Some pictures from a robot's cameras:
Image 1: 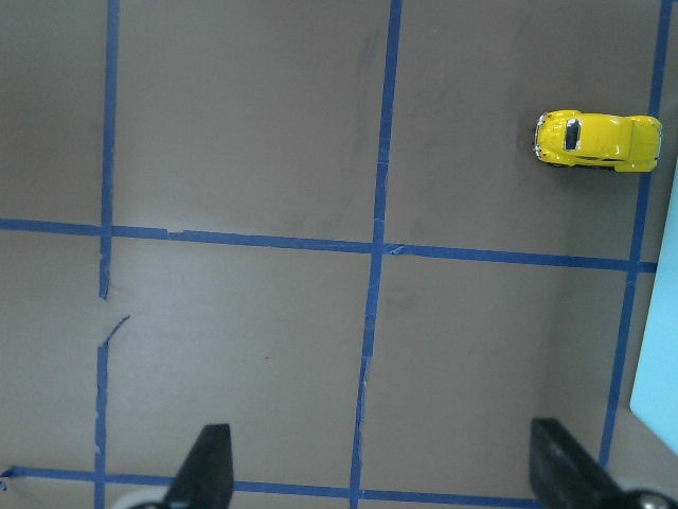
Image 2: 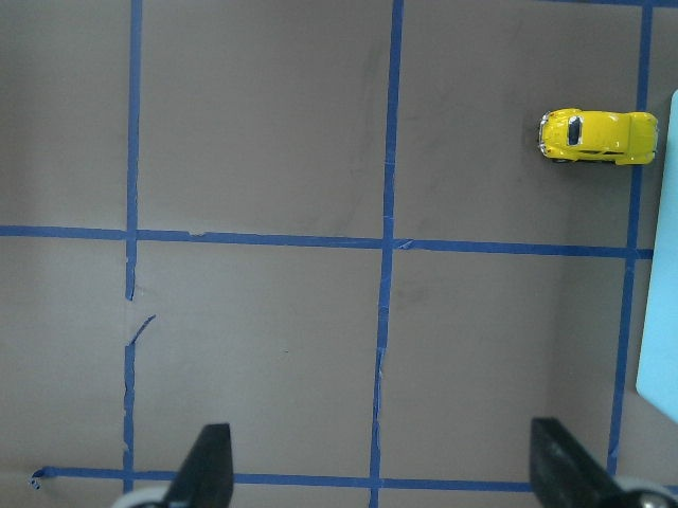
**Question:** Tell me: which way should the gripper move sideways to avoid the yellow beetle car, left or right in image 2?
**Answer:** left

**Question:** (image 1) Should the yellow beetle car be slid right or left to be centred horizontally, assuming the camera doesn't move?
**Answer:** left

